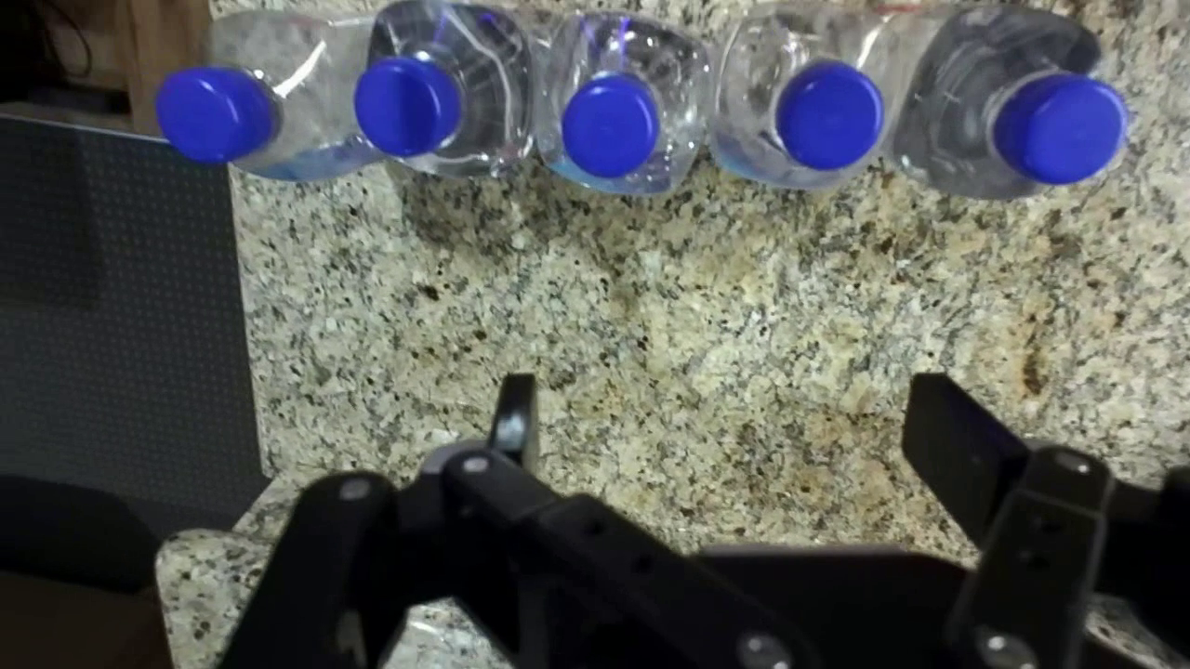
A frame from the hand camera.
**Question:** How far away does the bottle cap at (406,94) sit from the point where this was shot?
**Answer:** About 21.1 centimetres

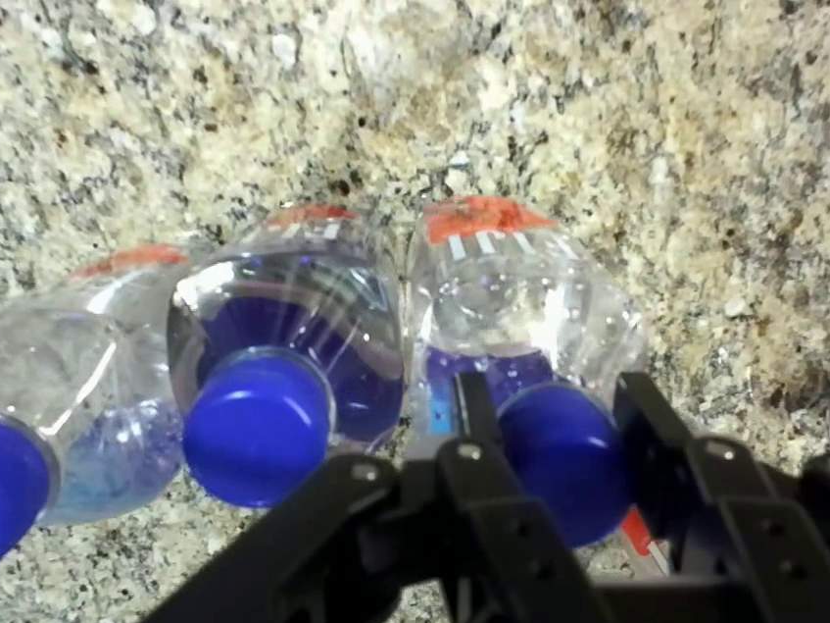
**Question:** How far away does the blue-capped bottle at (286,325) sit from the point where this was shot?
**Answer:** About 17.0 centimetres

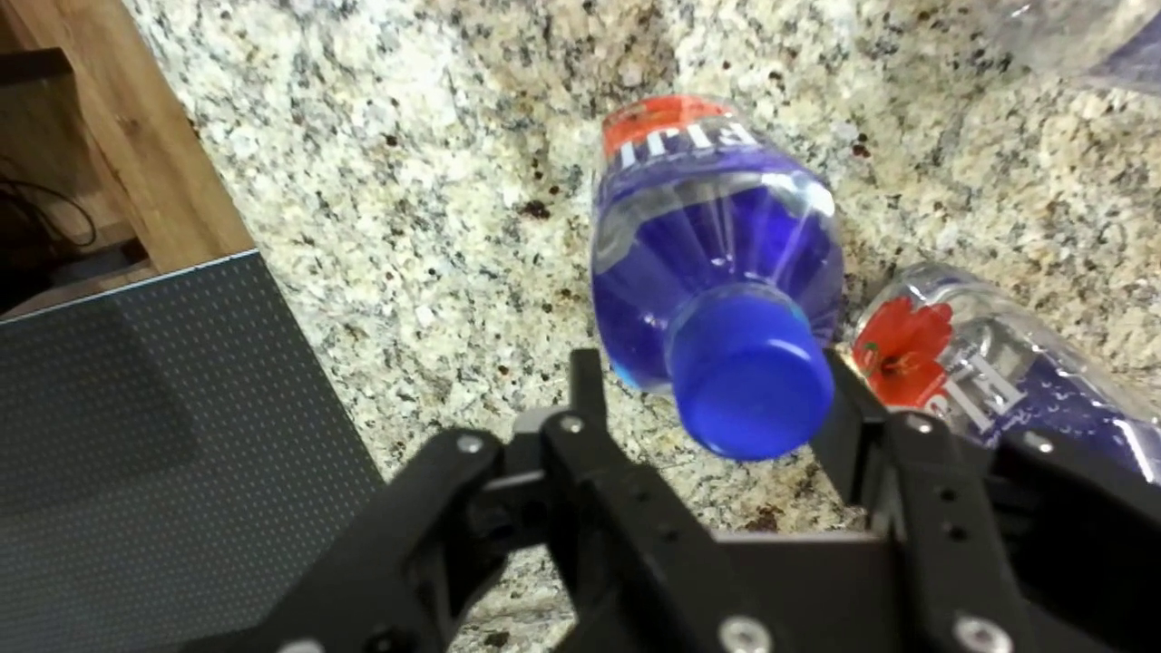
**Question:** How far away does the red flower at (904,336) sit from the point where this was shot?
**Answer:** About 27.3 centimetres

